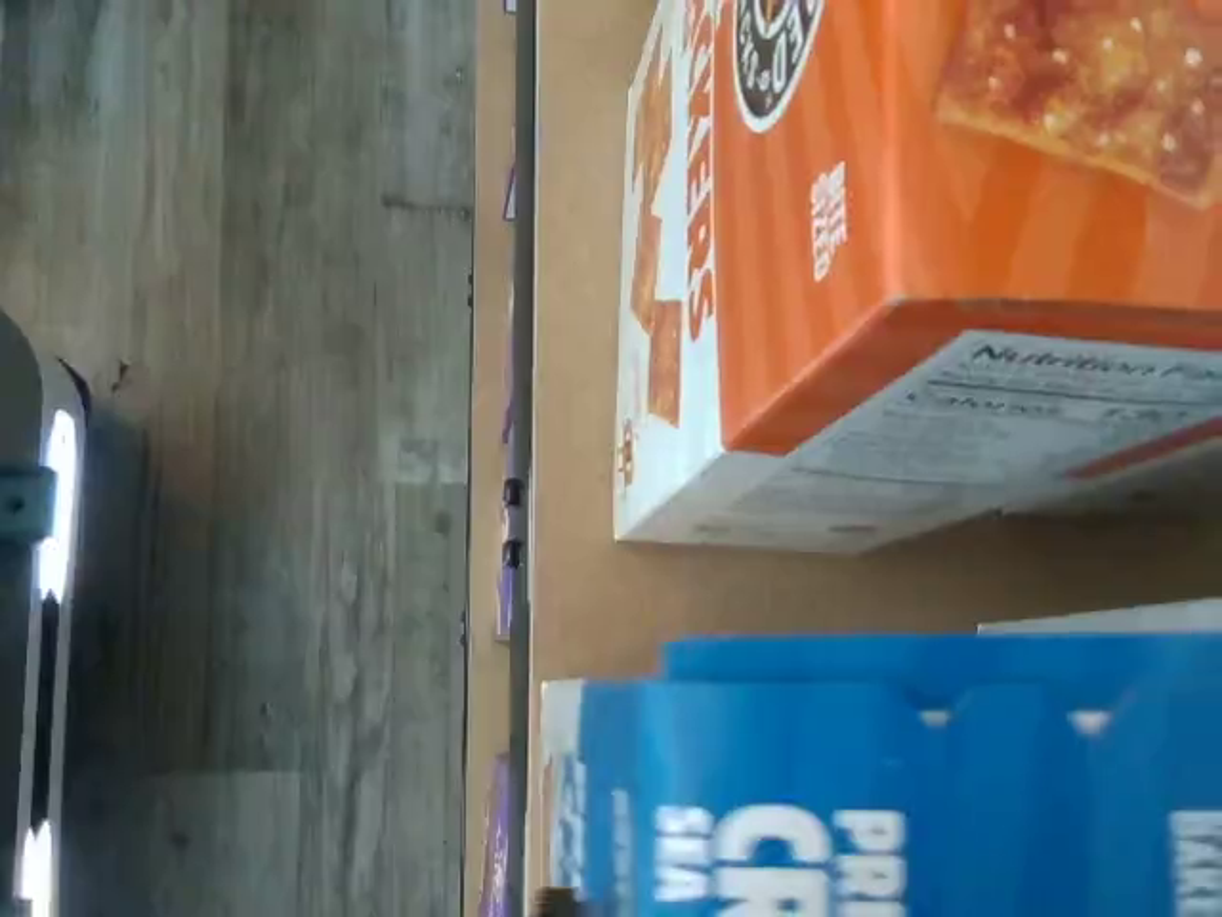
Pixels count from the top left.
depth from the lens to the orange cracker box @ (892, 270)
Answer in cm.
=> 12.8 centimetres
